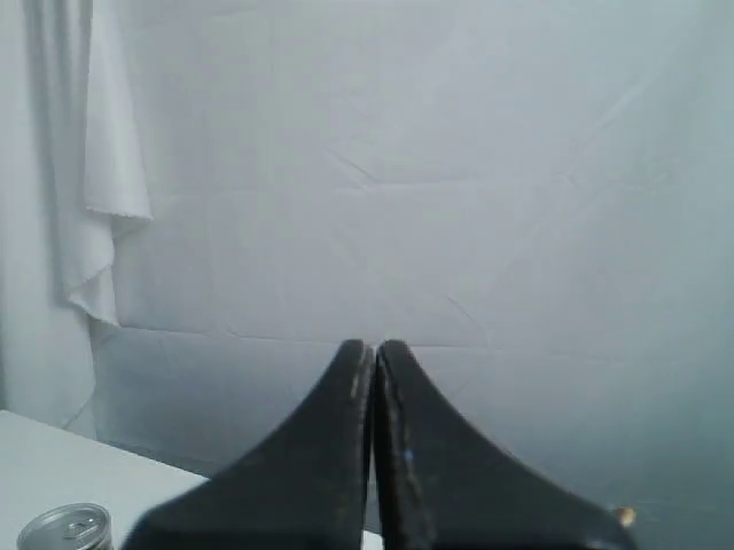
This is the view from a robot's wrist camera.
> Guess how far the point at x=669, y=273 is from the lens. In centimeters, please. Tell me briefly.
It's roughly 72.3 cm from the lens.
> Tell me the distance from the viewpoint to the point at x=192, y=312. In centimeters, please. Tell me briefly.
I'd say 103.9 cm.
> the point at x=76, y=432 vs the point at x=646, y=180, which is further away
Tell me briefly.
The point at x=76, y=432 is deeper.
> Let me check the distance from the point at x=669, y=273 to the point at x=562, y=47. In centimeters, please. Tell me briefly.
~31.6 cm
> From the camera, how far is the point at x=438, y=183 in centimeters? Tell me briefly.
Around 81.6 cm.
